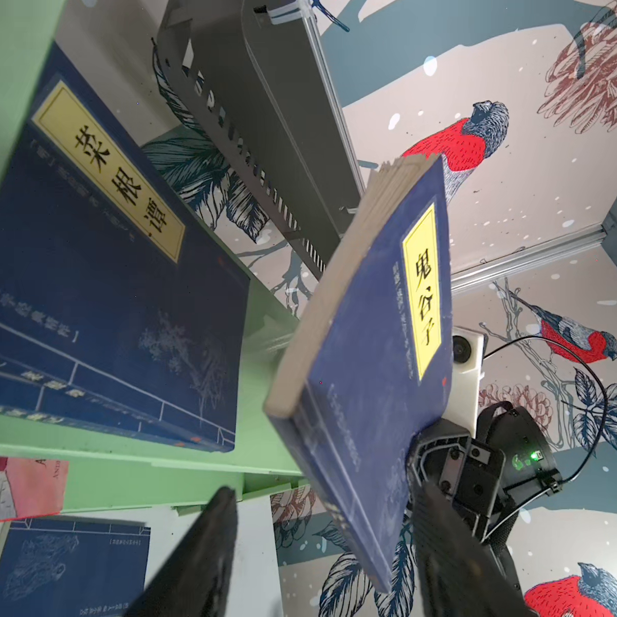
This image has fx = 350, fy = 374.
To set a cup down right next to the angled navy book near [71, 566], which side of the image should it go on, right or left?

left

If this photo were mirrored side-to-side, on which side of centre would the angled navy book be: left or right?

right

